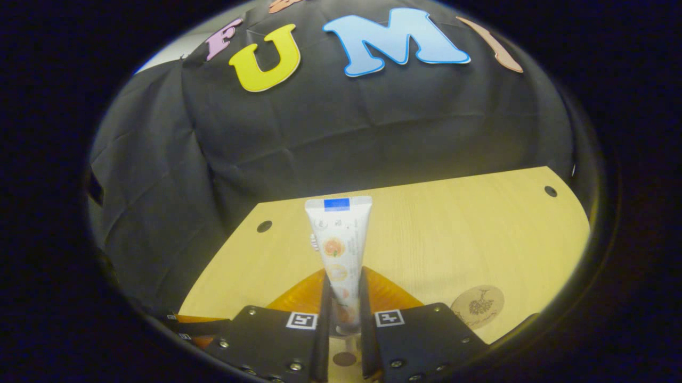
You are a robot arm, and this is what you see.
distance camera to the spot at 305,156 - 57.6 centimetres
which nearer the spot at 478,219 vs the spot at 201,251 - the spot at 478,219
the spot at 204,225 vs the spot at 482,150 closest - the spot at 482,150
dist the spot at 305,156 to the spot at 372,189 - 26.4 centimetres
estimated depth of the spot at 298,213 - 51.7 centimetres
